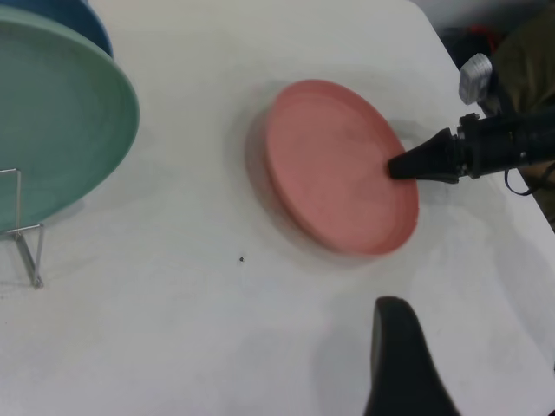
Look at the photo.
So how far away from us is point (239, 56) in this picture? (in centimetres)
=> about 50.0 centimetres
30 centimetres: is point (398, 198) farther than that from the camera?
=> yes
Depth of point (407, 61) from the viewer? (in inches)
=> about 25.2 inches
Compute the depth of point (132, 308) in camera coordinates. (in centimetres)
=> about 35.1 centimetres
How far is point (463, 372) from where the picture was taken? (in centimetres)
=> about 47.0 centimetres
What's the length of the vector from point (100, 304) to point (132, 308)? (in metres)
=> about 0.020 metres
